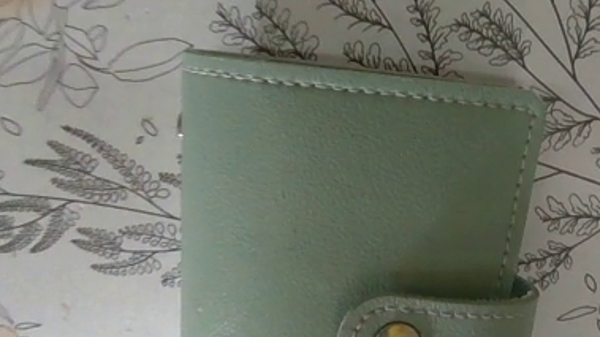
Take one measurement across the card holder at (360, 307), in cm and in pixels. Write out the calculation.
True size ≈ 7.6 cm
Edge pixels: (183, 289), (536, 304)
Size in the image = √((536 - 183)² + (304 - 289)²) = 353 px
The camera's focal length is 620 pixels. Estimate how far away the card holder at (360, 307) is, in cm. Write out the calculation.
Distance = focal length · true size / size in the image = 620 · 7.6 / 353 = 13.3 cm
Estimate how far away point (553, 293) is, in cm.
15.0
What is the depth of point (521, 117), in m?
0.12
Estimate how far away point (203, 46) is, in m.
0.14
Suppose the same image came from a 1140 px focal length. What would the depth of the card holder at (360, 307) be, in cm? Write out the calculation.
Distance = focal length · true size / size in the image = 1140 · 7.6 / 353 = 24.5 cm
